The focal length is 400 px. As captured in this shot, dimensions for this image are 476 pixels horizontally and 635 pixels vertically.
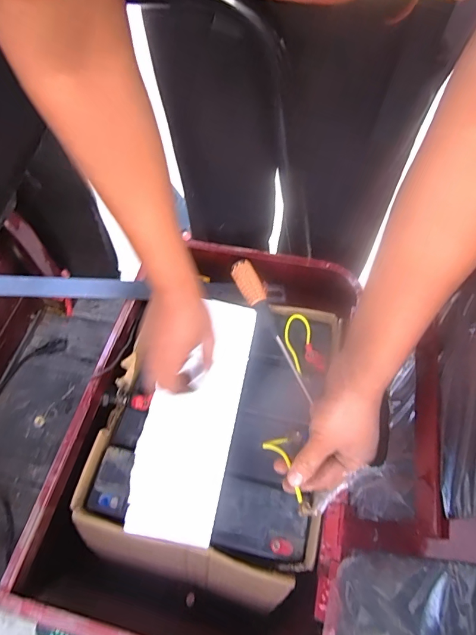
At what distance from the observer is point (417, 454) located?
0.320 meters

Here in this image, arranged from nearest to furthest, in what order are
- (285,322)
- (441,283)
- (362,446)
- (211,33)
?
(441,283), (362,446), (211,33), (285,322)

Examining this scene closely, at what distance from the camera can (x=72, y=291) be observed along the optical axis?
1.769ft

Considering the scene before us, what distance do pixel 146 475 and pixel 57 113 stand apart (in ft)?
1.220

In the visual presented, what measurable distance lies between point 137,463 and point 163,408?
70mm

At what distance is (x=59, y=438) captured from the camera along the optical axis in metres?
0.763

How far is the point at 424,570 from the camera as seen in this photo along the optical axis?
0.274 meters

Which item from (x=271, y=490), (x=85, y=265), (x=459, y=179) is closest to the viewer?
(x=459, y=179)

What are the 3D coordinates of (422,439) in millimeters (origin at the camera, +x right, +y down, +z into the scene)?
(149, 99, 320)

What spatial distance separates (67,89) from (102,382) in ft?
1.101

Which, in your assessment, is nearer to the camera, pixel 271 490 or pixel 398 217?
pixel 398 217

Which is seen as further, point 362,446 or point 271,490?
point 271,490

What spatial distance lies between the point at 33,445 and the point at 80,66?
71.1 cm

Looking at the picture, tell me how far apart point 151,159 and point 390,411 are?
1.016 ft

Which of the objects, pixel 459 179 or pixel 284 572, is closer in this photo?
pixel 459 179

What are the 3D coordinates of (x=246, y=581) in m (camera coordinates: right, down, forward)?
(0.009, 0.294, 0.443)

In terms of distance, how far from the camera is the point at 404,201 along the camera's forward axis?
32.7cm

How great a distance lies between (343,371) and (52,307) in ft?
2.552

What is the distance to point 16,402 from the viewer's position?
805mm

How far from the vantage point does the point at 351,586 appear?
0.334m

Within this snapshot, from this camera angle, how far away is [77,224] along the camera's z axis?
2.934 feet

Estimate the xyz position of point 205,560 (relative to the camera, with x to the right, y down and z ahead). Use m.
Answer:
(-0.036, 0.271, 0.442)

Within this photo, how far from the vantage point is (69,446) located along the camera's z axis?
0.454 meters
